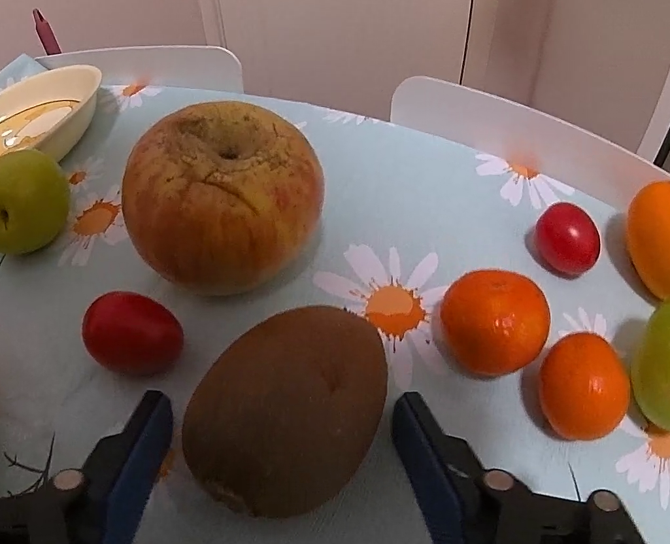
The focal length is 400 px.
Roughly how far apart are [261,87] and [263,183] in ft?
4.218

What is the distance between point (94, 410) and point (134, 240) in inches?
2.44

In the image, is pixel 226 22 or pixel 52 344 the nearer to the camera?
pixel 52 344

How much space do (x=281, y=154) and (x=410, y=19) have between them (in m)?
1.018

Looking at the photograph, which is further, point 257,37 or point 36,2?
point 257,37

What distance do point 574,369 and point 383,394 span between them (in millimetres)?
62

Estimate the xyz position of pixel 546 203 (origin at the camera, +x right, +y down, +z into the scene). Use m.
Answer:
(0.114, -0.038, 0.193)

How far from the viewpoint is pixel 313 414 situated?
0.087 metres

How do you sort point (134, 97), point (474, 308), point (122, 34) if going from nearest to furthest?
point (474, 308), point (134, 97), point (122, 34)

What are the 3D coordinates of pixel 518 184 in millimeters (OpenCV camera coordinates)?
(101, -48, 200)

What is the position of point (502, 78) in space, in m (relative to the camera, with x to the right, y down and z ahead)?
(0.456, -0.509, 0.909)

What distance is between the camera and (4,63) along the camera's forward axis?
0.540 m

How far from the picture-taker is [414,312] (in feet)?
0.487

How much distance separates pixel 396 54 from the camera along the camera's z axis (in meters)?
0.984

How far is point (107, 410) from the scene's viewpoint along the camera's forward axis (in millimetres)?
116

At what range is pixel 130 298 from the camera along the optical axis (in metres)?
0.117

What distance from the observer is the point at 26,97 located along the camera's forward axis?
26.0 cm

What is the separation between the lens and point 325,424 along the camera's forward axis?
8.7 centimetres

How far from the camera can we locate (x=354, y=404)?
0.093 m

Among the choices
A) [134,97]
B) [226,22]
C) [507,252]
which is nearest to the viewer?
[507,252]

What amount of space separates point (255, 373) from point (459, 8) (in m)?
1.054

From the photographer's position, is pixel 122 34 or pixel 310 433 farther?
pixel 122 34

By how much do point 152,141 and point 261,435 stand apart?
93 millimetres
